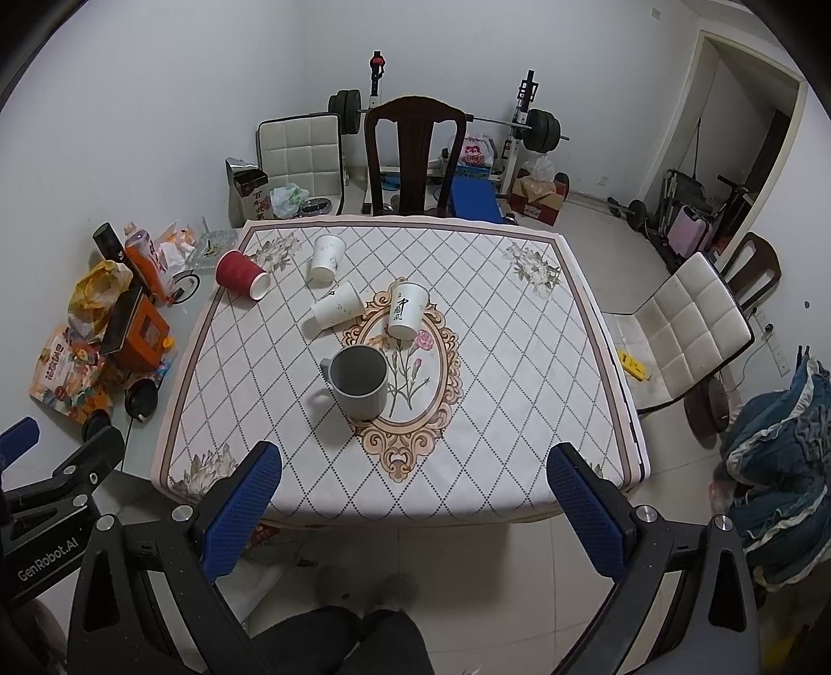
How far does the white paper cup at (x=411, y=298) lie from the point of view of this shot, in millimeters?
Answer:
559
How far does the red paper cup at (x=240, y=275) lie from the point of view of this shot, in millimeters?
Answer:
572
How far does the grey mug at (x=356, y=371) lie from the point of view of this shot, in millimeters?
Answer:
470
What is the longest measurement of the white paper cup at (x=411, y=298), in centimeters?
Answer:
10.4
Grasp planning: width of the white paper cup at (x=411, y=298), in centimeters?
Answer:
5.8
